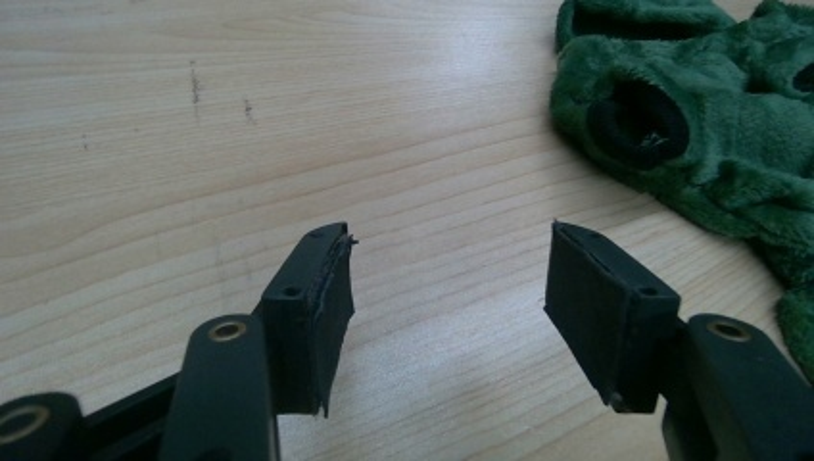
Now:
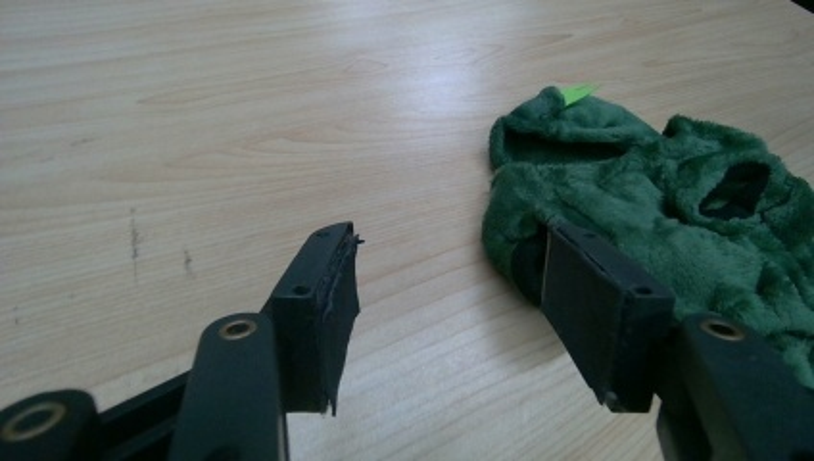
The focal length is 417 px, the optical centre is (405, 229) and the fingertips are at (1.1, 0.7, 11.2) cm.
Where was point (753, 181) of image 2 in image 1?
out of view
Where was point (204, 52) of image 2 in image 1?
out of view
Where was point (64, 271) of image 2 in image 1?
[128, 109]
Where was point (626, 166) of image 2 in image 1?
[708, 45]
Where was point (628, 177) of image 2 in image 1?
[710, 56]
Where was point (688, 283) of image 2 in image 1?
[779, 149]
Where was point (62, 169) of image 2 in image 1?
[122, 22]
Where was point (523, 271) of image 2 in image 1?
[598, 128]
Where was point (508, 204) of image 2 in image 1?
[580, 72]
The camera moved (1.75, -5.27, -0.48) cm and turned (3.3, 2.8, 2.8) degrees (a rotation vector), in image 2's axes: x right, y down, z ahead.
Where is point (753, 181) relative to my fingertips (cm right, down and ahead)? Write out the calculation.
In image 1: out of view, so can't triangulate
Estimated depth ≈ 21.6 cm
Right of the camera ≈ 18.3 cm
Down from the camera ≈ -2.5 cm
From the fingertips = (right, down, depth) - fingertips = (18.3, -2.5, 21.6) - (1.1, 0.7, 11.2) = (17.2, -3.2, 10.4) cm
Is that point where the fingertips would close? no
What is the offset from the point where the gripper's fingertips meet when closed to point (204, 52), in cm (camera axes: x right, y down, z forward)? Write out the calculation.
In image 1: out of view, so can't triangulate
Estimated depth ≈ 27.1 cm
Right of the camera ≈ -13.2 cm
Down from the camera ≈ -11.6 cm
From the fingertips = (right, down, depth) - fingertips = (-13.2, -11.6, 27.1) - (1.1, 0.7, 11.2) = (-14.3, -12.3, 15.9) cm
Is that point where the fingertips would close? no
